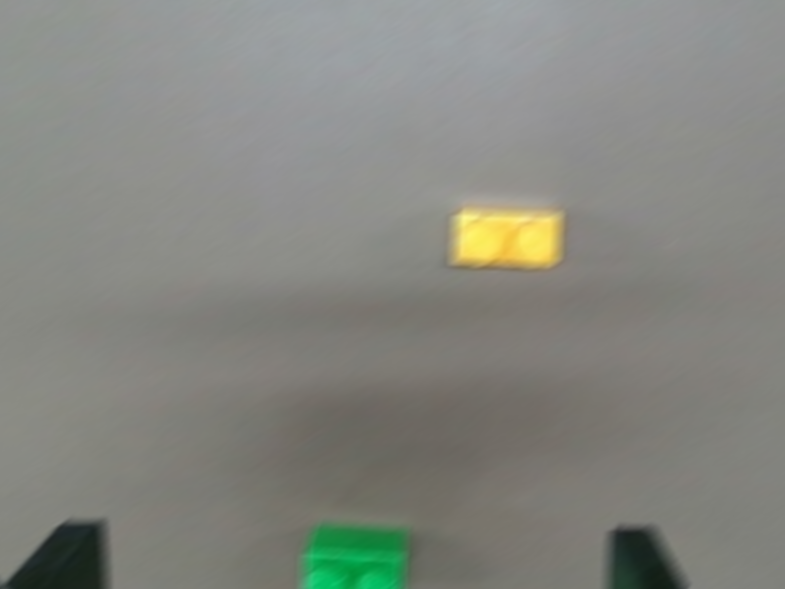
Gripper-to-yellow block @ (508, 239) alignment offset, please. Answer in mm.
65 millimeters right / 22 millimeters up
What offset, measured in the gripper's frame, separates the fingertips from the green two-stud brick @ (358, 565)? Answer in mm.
27 millimeters left / 189 millimeters down / 366 millimeters forward
